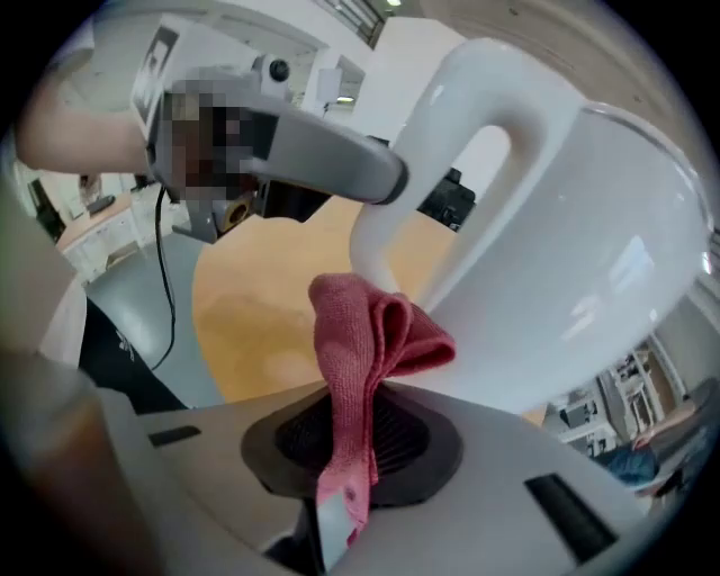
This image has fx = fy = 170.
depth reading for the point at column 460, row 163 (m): 1.88
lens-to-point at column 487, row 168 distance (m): 1.72
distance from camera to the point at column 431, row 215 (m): 2.15
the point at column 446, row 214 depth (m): 1.88
